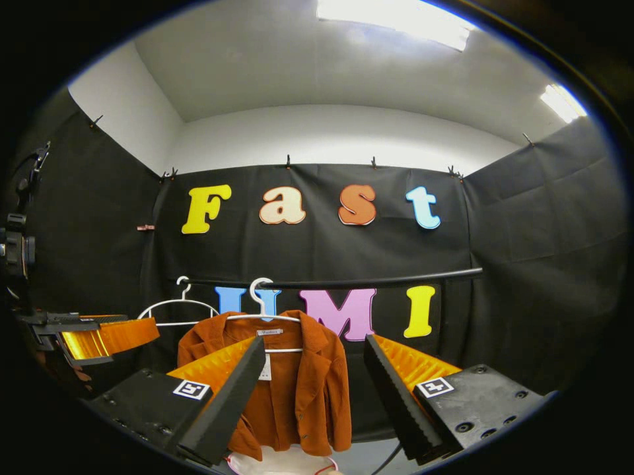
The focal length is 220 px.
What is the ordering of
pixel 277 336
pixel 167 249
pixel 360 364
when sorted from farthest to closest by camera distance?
1. pixel 167 249
2. pixel 360 364
3. pixel 277 336

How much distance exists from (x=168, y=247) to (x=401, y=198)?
4.325 feet

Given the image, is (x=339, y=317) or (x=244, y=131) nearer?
(x=339, y=317)

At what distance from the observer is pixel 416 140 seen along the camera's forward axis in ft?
5.698

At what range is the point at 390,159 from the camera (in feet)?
5.295

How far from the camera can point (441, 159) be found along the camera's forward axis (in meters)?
1.682

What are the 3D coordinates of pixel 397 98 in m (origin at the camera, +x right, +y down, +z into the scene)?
(0.933, -1.777, 1.740)

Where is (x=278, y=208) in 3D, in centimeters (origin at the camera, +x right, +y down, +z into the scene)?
(-19.3, -16.7, 103.7)

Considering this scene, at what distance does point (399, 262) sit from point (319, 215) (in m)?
0.475

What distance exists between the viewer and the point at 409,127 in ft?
5.925

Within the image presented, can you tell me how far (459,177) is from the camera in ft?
3.963

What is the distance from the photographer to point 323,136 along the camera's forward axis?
167.1 centimetres

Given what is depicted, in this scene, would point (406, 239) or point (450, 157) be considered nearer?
point (406, 239)

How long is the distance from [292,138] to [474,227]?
1615 mm

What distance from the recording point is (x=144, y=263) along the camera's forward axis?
2.832ft

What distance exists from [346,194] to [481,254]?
0.907 meters

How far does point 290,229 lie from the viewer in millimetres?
1001
